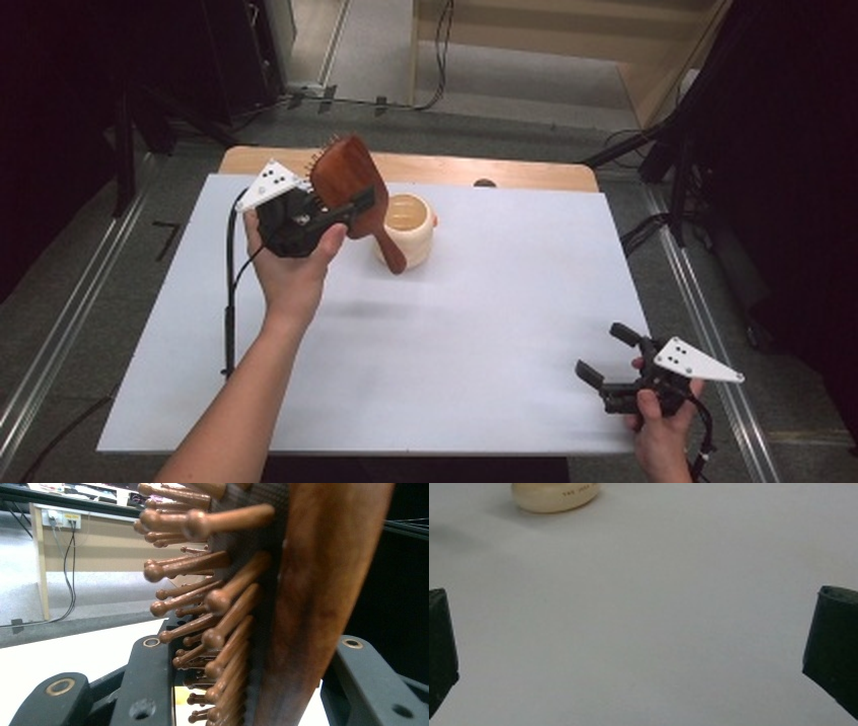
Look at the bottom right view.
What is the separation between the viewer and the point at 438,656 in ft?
0.253

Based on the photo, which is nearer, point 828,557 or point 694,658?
point 694,658

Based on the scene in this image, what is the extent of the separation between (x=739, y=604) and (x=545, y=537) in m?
0.194

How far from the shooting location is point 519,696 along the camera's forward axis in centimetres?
17.9

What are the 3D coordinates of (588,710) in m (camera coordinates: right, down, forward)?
(-0.027, 0.052, 0.171)

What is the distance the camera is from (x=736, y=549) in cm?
28.8

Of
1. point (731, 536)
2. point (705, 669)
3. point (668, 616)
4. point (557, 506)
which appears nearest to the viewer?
point (705, 669)

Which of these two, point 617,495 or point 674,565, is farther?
point 617,495

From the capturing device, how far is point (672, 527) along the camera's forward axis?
32.8cm

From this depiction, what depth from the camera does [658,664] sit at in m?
0.193

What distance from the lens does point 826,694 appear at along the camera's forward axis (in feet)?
0.565

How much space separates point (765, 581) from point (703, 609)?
52mm

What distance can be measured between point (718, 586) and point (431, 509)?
377 mm

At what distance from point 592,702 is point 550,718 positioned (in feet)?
0.072

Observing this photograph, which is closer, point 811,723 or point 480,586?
point 811,723

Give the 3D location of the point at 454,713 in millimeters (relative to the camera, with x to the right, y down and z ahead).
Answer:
(-97, 56, 172)

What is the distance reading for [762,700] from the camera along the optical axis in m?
0.171

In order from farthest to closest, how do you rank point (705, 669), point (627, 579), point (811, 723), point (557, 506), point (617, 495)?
point (617, 495) > point (557, 506) > point (627, 579) > point (705, 669) > point (811, 723)

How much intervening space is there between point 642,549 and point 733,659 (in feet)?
0.459

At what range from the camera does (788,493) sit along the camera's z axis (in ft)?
1.214

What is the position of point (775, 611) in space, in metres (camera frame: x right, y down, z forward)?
(0.079, 0.004, 0.223)

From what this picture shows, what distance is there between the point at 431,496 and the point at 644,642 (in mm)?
423

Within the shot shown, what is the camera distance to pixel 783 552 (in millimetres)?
278
